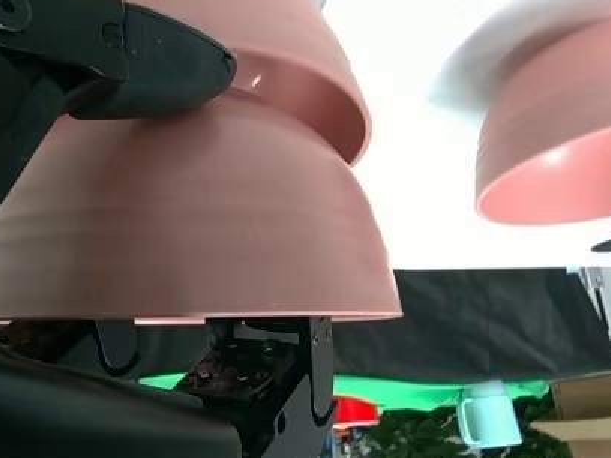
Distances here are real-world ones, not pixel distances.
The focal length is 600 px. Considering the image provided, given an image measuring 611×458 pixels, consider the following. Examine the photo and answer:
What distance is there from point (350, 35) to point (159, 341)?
0.594 m

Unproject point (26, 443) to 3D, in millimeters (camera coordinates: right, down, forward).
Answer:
(-29, 22, 58)

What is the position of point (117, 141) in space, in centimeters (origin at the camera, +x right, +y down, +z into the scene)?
(-3.7, -1.7, 11.6)

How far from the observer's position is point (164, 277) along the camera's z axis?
103 mm

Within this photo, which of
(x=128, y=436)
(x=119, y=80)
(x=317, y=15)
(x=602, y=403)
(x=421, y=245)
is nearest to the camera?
(x=128, y=436)

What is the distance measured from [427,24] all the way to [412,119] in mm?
75

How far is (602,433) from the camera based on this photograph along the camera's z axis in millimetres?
1677

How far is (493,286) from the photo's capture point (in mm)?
872

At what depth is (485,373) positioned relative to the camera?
841 mm

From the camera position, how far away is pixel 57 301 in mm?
102

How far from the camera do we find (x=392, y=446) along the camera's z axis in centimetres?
367.2

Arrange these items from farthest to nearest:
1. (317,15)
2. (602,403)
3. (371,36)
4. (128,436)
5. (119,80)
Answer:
(602,403), (371,36), (317,15), (119,80), (128,436)

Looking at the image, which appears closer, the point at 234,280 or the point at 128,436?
the point at 128,436

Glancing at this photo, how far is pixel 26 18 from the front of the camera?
77mm

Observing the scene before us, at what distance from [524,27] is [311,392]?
187mm

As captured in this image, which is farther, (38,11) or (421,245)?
(421,245)

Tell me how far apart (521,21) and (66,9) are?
0.205 meters

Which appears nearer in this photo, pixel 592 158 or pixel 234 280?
pixel 234 280

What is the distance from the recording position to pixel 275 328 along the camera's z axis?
14.1 centimetres

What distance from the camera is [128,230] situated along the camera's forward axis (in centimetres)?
10.6

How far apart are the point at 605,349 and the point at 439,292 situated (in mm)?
266

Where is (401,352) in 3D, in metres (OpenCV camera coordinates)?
(0.131, 0.170, 0.820)

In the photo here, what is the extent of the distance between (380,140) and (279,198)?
0.722 ft
